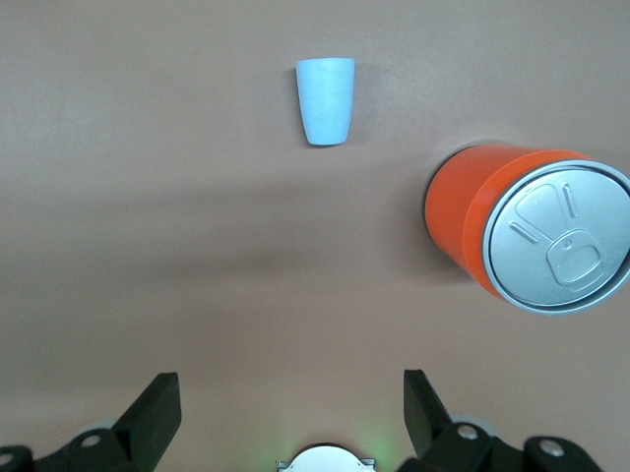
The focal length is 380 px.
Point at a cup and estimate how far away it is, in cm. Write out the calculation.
Pixel: (325, 101)
Endpoints: (325, 58), (325, 146)
Size in pixels = 146 - 58 = 88 px
Actual size ≈ 11.0 cm
Distance = focal length * actual size / size in pixels = 380 * 11.0 / 88 = 47.5 cm
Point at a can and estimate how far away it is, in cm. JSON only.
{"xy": [522, 231], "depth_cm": 38.4}
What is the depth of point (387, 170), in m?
0.568
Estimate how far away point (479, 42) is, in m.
0.518
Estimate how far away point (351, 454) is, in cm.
70.5
